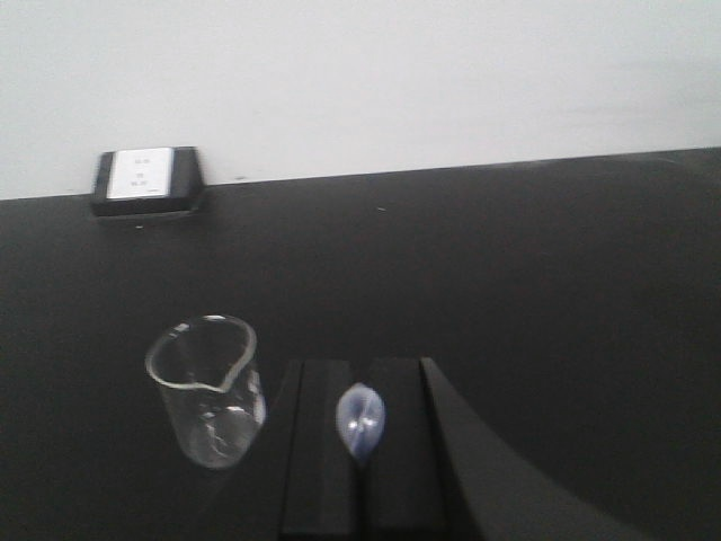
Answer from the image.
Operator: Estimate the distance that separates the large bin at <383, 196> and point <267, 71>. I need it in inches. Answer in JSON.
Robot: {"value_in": null}
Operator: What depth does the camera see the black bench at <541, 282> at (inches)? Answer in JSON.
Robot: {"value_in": 23.7}
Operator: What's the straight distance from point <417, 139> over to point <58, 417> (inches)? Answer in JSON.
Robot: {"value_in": 23.8}
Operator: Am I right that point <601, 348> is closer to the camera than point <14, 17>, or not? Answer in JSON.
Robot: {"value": true}
